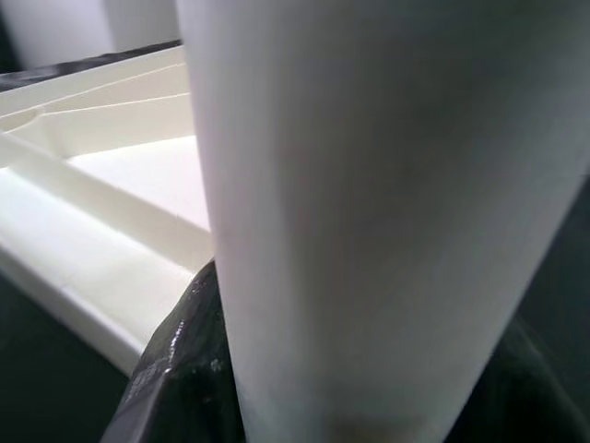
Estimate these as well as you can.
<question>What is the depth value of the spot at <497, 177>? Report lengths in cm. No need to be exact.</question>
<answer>5 centimetres</answer>
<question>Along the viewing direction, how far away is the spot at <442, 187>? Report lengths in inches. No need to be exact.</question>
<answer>2 inches</answer>
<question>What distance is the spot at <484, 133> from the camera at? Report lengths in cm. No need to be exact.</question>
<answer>4 centimetres</answer>
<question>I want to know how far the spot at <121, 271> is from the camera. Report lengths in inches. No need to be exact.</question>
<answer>6 inches</answer>
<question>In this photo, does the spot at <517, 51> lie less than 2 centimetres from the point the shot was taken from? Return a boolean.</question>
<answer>false</answer>
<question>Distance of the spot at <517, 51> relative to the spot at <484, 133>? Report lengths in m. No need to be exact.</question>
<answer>0.01 metres</answer>
